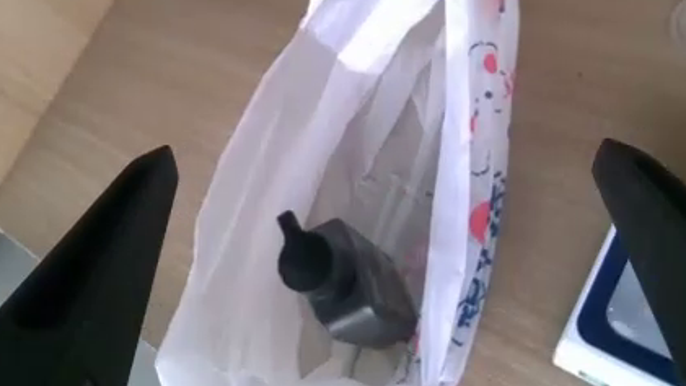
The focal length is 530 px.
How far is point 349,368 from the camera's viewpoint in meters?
0.362

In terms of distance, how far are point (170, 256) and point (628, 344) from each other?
13.93 inches

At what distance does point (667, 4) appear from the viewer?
0.383 meters

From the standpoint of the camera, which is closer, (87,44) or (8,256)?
(87,44)

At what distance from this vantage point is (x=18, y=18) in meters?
0.544

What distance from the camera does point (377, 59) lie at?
1.376 feet

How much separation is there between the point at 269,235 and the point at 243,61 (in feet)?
0.703

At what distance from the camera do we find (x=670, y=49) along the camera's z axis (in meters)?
0.370

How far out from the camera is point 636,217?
10.5cm

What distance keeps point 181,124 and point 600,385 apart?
411mm

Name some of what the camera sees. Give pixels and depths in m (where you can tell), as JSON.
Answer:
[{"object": "bottle", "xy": [347, 280], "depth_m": 0.278}, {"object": "bag", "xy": [359, 109], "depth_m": 0.426}, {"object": "scanner", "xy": [667, 321]}]

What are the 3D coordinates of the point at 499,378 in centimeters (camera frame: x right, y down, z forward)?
(9.9, 11.8, 33.7)

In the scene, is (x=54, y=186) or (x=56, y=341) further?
(x=54, y=186)

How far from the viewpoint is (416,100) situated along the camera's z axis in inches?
16.40

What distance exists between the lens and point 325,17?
0.407 meters

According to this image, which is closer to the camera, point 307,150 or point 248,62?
point 307,150

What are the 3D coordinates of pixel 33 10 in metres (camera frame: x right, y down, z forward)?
(-0.325, -0.192, 0.552)

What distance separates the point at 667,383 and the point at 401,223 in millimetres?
189
